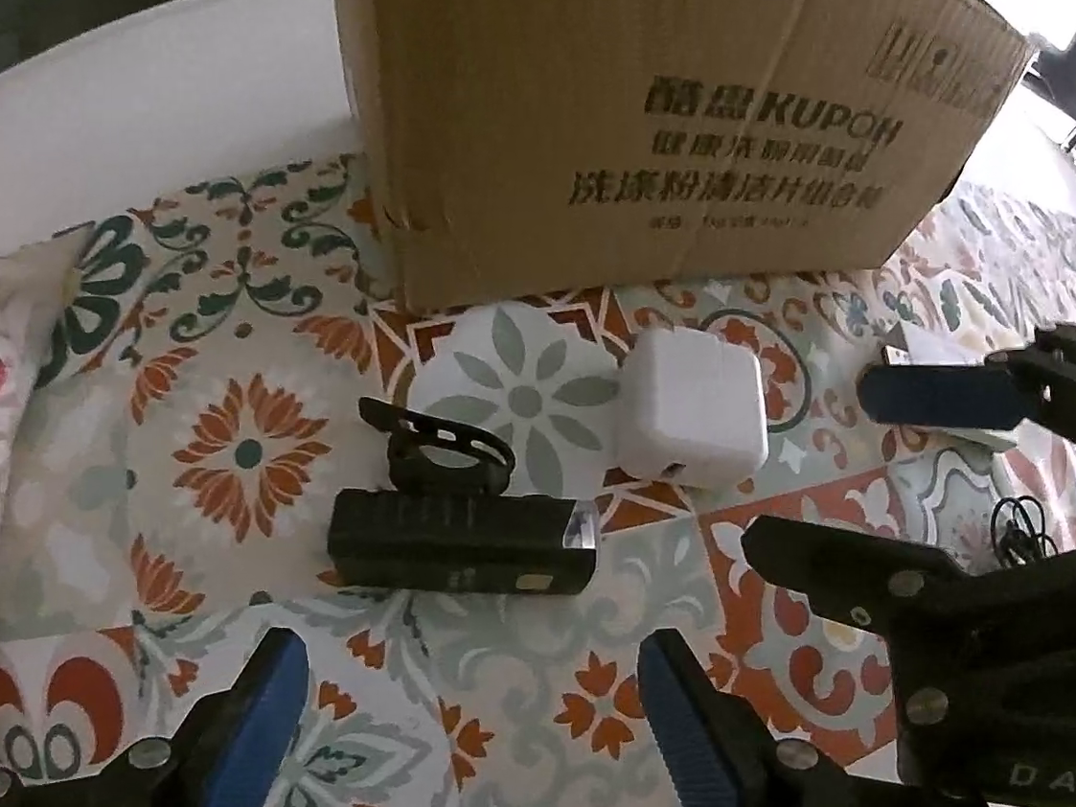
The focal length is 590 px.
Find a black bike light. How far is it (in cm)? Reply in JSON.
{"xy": [461, 541], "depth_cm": 14.8}
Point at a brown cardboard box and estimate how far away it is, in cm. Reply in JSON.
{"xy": [661, 103], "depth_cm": 12.4}
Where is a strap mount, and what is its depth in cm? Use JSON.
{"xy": [435, 450], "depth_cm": 17.6}
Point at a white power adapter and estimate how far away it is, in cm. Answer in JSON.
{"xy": [696, 411], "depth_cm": 16.3}
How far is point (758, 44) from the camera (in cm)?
10.5
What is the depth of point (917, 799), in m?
0.057
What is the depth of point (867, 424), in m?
0.198
